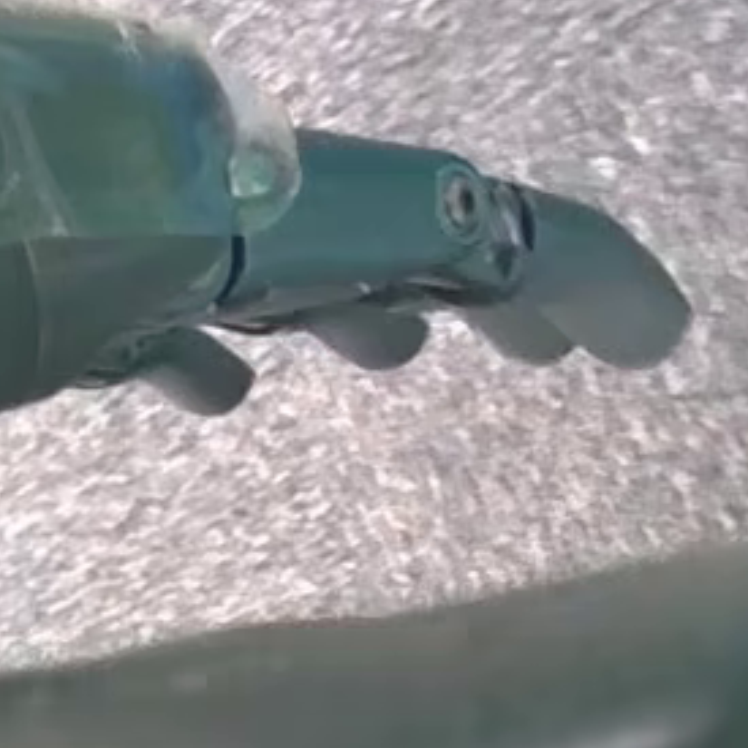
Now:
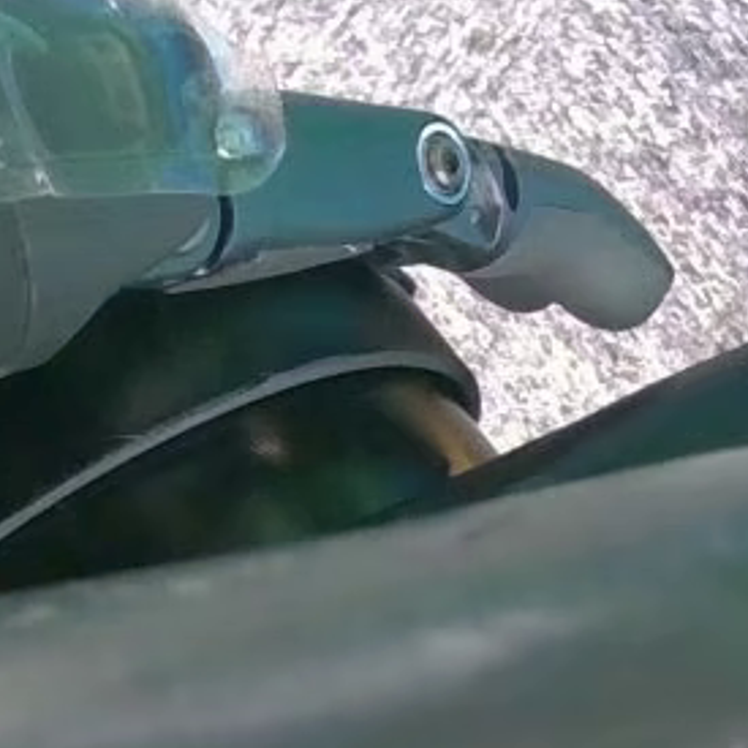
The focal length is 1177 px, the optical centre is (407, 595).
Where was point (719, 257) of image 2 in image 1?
out of view
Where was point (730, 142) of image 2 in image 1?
out of view
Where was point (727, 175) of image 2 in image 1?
out of view
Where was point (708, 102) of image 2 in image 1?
out of view
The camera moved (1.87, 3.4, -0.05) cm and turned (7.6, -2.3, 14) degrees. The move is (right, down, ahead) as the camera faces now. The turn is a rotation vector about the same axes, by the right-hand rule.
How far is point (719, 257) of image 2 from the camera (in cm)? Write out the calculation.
Same point in image 1: out of view, so can't triangulate
Depth by eye ~ 50.7 cm
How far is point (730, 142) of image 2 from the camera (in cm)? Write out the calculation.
Same point in image 1: out of view, so can't triangulate
Depth by eye ~ 49.6 cm
